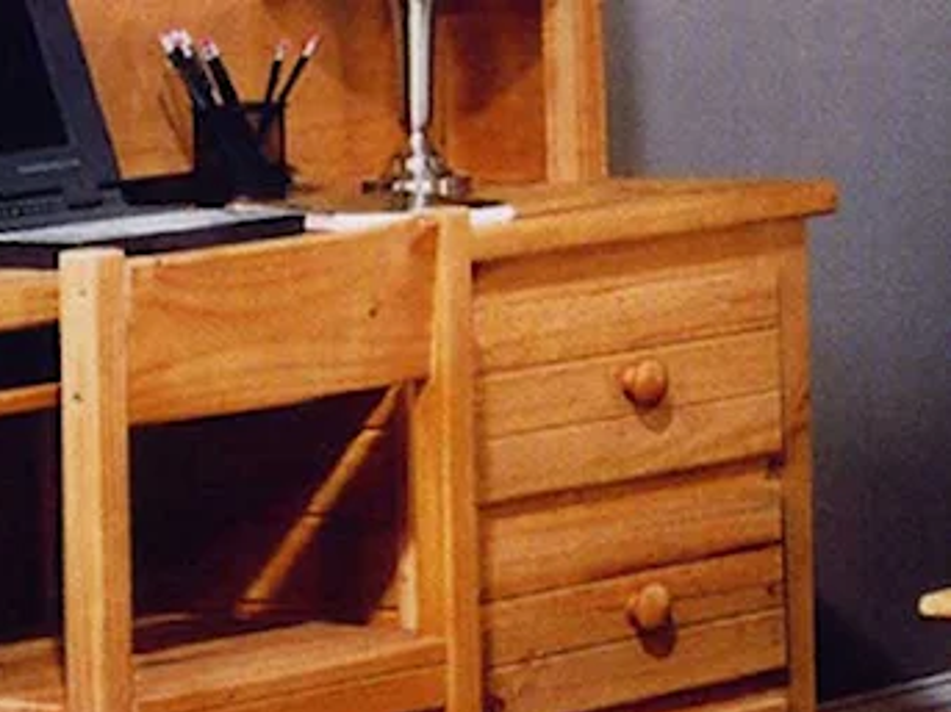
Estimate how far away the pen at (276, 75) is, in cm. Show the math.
Opposite edges: (281, 42), (268, 109)
Physical span parallel to the image plane ≈ 6.4 cm
Span in pixels = √((281 − 268)² + (109 − 42)²) = 68 px
Focal length ≈ 5330 px
Distance from the camera = focal length × physical span / span in pixels = 5330 × 6.4 / 68 = 501.6 cm
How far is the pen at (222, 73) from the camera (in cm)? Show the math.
Opposite edges: (206, 39), (233, 107)
Physical span parallel to the image plane ≈ 6.7 cm
Span in pixels = √((233 − 206)² + (107 − 39)²) = 73 px
Distance from the camera = focal length × physical span / span in pixels = 5330 × 6.7 / 73 = 489.2 cm
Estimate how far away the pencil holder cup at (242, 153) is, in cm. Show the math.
Opposite edges: (192, 168), (290, 168)
Physical span parallel to the image plane ≈ 9.1 cm
Span in pixels = 290 − 192 = 98 px
Distance from the camera = focal length × physical span / span in pixels = 5330 × 9.1 / 98 = 494.9 cm
